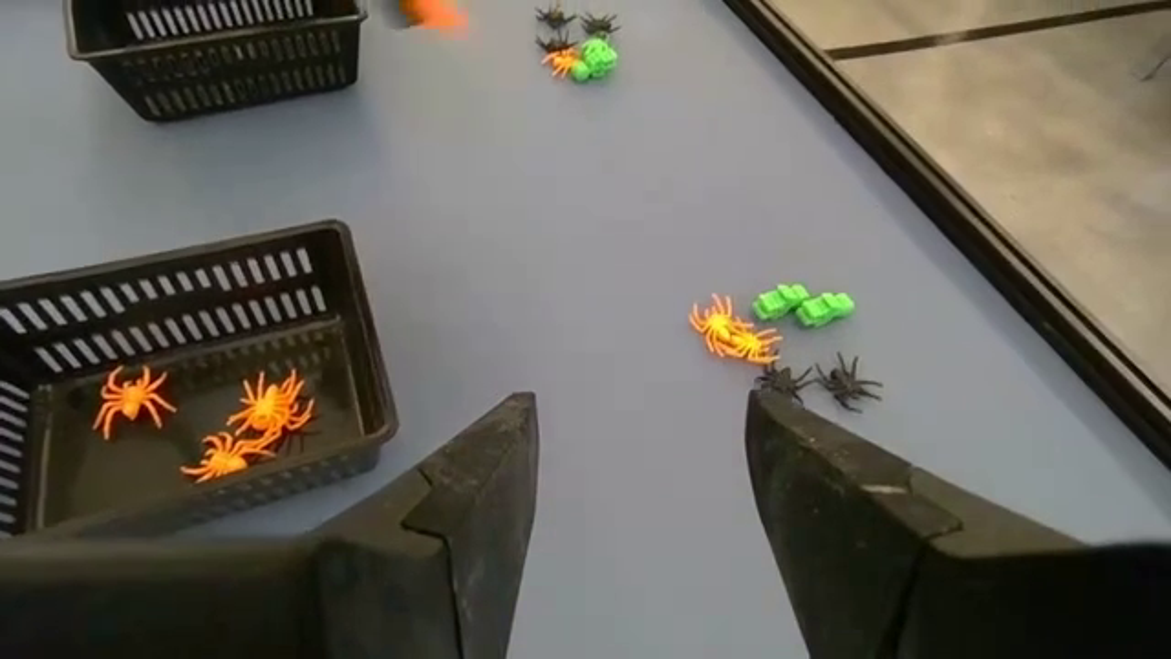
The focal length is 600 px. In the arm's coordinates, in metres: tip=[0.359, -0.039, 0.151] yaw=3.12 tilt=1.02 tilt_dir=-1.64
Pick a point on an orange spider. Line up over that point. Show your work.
Orange spider: pixel (730, 330)
Going straight down, the gripper lands at: (576, 620)
Gap right in the picture ~ 0.079 m
Gap up in the picture ~ 0.141 m
Picture right, in the arm's axes = (cos(yaw), sin(yaw)) = (cos(3.12), sin(3.12)) = (-1.000, 0.022)
Picture up, in the arm's axes = (-sin(yaw), cos(yaw)) = (-0.022, -1.000)
Move = gap right * picture right + gap up * picture up = 0.079 * (-1.000, 0.022) + 0.141 * (-0.022, -1.000) = (-0.082, -0.139) m
Goal = tip + move = (0.359, -0.039) + (-0.082, -0.139) = (0.277, -0.178) m
Distance to move = sqrt((-0.082)**2 + (-0.139)**2) = 0.161 m
Lined up before moving (within 0.02 m)? 0.161 >= 0.02, so no
